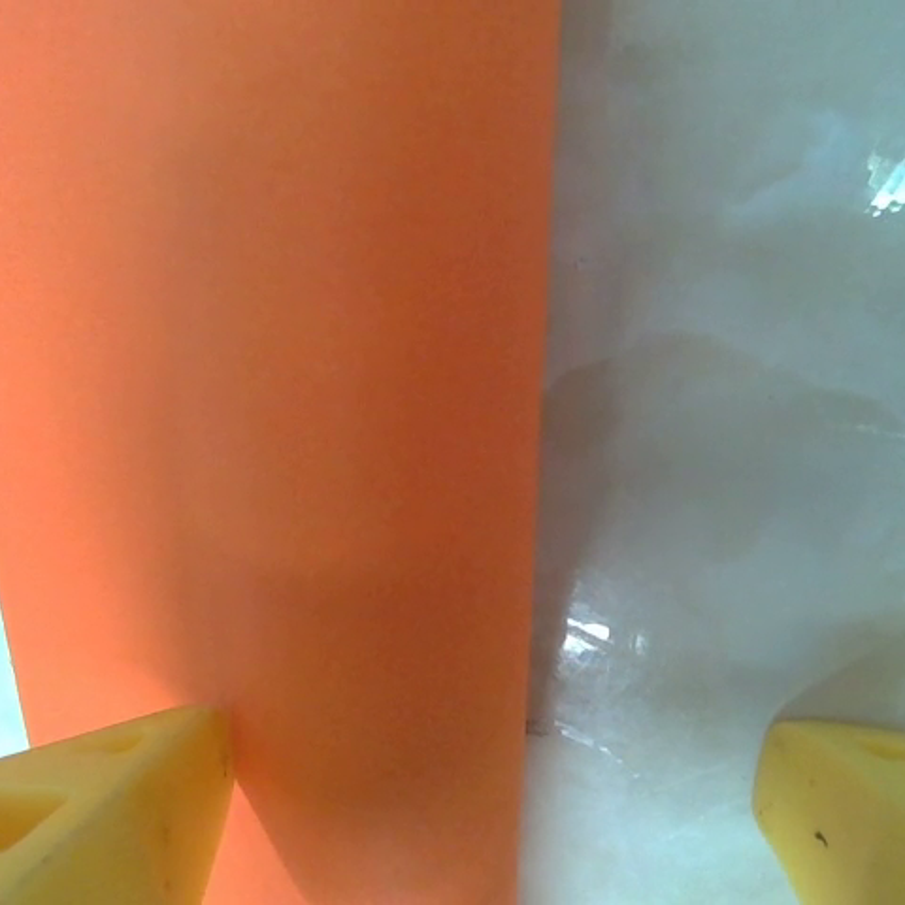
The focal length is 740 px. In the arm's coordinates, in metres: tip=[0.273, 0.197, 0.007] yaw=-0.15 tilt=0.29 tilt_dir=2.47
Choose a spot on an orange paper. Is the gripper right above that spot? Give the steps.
Orange paper: at (257, 378)
Spot straight below the gripper: (507, 740)
Error right in the picture ≈ -0.024 m
Error up in the picture ≈ 0.047 m
Picture right, in the arm's axes = (cos(yaw), sin(yaw)) = (cos(-0.15), sin(-0.15)) = (0.989, -0.149)
Picture up, in the arm's axes = (-sin(yaw), cos(yaw)) = (0.149, 0.989)
Move = error right * picture right + error up * picture up = -0.024 * (0.989, -0.149) + 0.047 * (0.149, 0.989) = (-0.017, 0.050) m
New position = tip + move = (0.273, 0.197) + (-0.017, 0.050) = (0.256, 0.247) m
Distance to move = sqrt((-0.017)^2 + 0.050^2) = 0.053 m
Lined up (within 0.02 m)? 0.053 >= 0.02, so no
